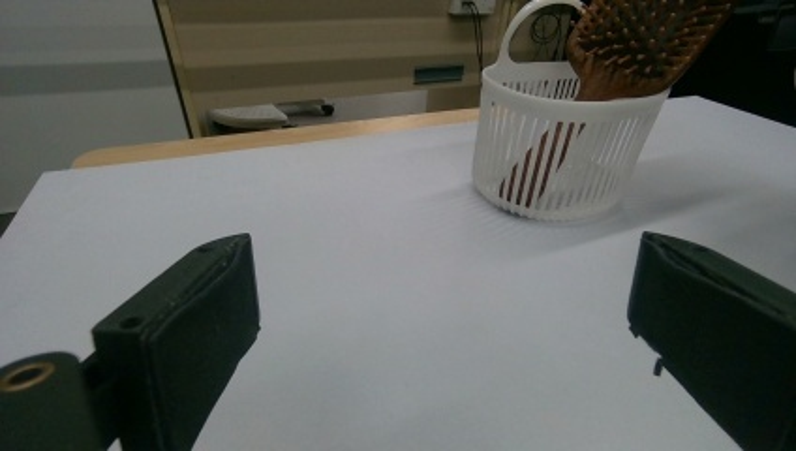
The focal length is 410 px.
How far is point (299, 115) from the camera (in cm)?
205.9
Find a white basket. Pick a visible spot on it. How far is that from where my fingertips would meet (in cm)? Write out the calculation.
Where the fingertips would meet: pixel (433, 252), depth ≈ 11.4 cm
White basket: pixel (562, 141), depth ≈ 26.5 cm
Forward = object depth − fingertip depth = 26.5 − 11.4 = 15.1 cm
Right of the fingertips ≈ 9.7 cm
Down from the fingertips ≈ -6.2 cm
Straight-line distance = √(forward² + right² + down²) = √(15.1² + 9.7² + (-6.2)²) = 19.0 cm
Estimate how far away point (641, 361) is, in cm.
20.4
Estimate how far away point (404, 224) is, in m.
0.297
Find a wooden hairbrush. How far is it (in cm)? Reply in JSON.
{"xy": [646, 44], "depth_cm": 26.8}
